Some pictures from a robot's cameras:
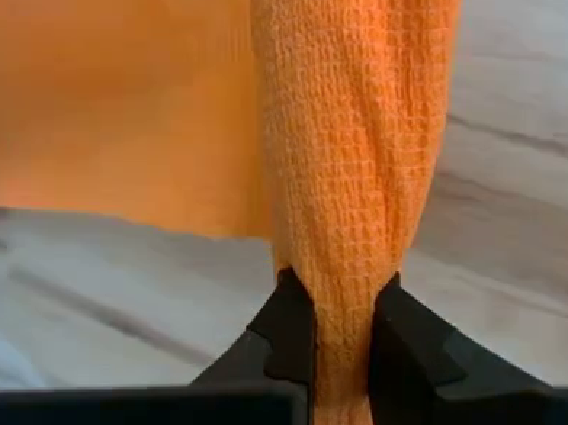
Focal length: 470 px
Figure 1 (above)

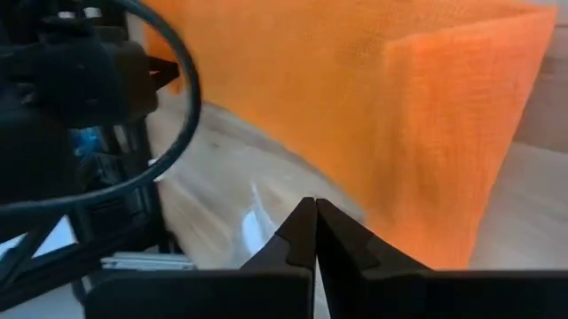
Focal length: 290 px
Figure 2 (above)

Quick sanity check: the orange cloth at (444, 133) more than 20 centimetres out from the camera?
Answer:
No
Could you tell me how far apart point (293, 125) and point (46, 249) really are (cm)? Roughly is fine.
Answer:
Straight line: 47 centimetres.
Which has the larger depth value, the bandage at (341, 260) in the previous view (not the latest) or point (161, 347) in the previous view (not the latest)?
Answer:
The more distant is point (161, 347) in the previous view (not the latest).
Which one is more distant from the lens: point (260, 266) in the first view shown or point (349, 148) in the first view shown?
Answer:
Point (260, 266) in the first view shown is more distant.
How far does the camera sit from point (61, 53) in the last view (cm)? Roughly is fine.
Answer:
Looks like 16 centimetres.
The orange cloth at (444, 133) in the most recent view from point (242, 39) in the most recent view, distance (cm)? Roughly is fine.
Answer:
It's about 15 centimetres.
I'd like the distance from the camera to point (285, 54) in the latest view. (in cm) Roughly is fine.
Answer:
That's 18 centimetres.
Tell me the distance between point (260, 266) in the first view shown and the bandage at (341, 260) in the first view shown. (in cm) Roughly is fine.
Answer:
9 centimetres
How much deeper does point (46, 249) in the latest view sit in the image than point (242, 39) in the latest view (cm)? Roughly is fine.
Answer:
Point (46, 249) in the latest view sits 23 centimetres further back.
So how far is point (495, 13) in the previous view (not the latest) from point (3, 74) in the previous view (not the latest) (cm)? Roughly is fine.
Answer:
Roughly 17 centimetres.
